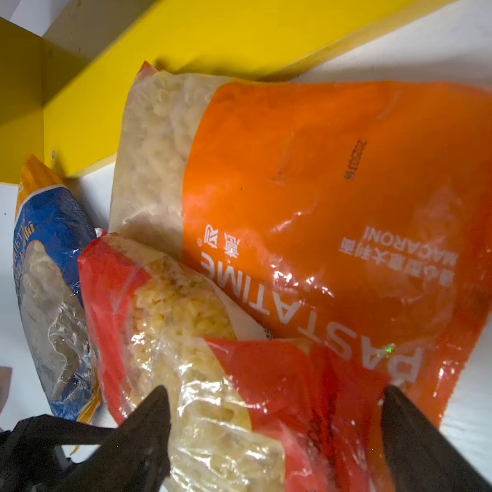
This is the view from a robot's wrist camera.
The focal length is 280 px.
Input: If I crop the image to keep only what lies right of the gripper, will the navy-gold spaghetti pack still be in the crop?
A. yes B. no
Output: B. no
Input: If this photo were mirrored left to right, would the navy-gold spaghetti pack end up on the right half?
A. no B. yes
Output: B. yes
